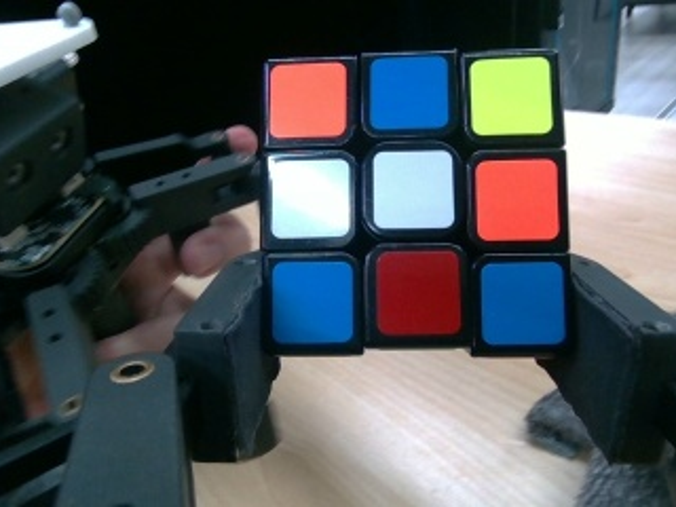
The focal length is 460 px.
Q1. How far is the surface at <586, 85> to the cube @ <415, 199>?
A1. 1921 mm

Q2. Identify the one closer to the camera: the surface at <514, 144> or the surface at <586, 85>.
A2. the surface at <514, 144>

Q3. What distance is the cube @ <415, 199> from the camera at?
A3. 86 mm

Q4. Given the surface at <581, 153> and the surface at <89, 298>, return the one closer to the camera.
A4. the surface at <89, 298>

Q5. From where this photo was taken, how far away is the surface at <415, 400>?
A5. 244 mm

